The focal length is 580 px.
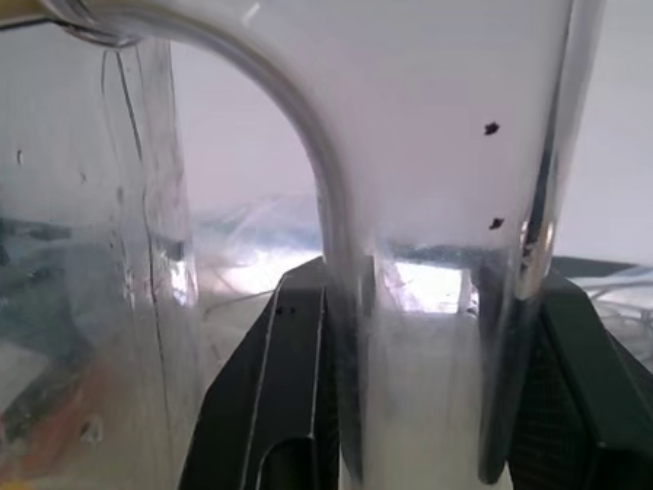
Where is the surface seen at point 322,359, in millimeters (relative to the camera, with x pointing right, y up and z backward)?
(0, -14, -68)

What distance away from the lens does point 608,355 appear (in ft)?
0.216

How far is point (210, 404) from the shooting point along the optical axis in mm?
63

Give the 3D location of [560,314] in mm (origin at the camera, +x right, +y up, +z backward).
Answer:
(29, -8, -70)

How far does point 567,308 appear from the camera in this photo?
2.78 inches

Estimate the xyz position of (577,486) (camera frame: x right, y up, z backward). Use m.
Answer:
(0.026, -0.025, -0.060)

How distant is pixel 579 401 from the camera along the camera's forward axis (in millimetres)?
61

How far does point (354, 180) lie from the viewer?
0.076 meters

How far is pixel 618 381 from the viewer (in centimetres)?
6.3

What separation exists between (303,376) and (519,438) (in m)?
0.030

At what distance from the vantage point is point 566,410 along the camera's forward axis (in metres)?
0.062

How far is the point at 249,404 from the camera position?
62mm

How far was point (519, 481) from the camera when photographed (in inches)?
2.95
